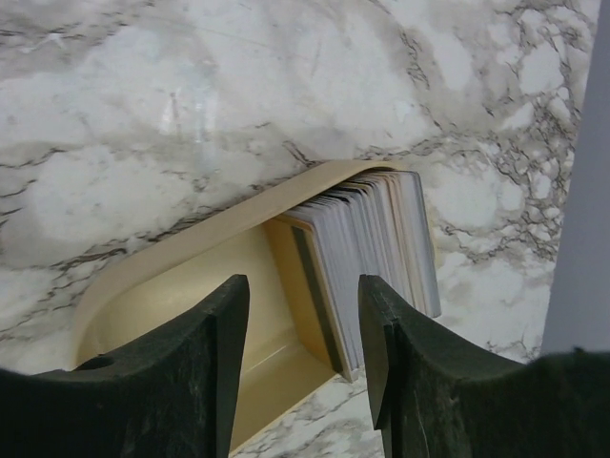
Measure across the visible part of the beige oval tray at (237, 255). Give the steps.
Actual size ≈ 10.6 cm
Edges: (212, 216), (301, 400)
Size in pixels = √((301 - 212)² + (400 - 216)²) = 204 px
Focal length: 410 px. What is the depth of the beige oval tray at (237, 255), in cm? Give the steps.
Depth = focal length · actual size / size in pixels = 410 · 10.6 / 204 = 21.3 cm
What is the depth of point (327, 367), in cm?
22.8
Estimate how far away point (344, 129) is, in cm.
24.5
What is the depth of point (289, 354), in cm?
24.4
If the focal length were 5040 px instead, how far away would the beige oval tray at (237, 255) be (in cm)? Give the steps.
Depth = focal length · actual size / size in pixels = 5040 · 10.6 / 204 = 261.9 cm
